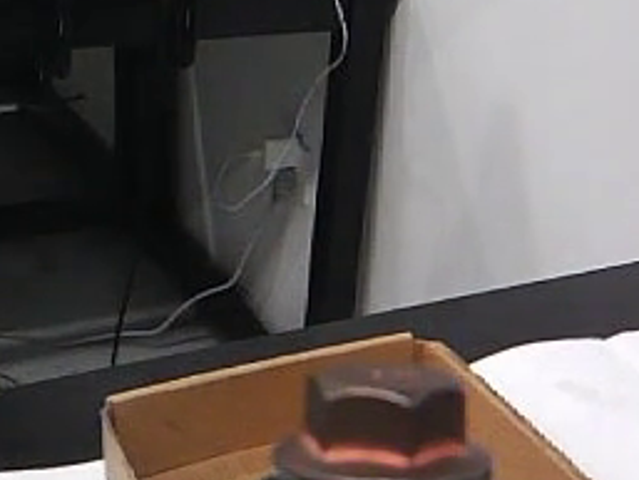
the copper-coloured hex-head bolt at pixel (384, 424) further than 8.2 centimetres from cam yes
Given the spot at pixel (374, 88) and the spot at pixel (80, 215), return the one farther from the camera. spot at pixel (80, 215)
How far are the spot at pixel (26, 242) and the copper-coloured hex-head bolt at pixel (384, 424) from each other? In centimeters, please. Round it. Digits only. 218
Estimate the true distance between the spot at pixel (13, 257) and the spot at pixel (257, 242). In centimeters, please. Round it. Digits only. 53
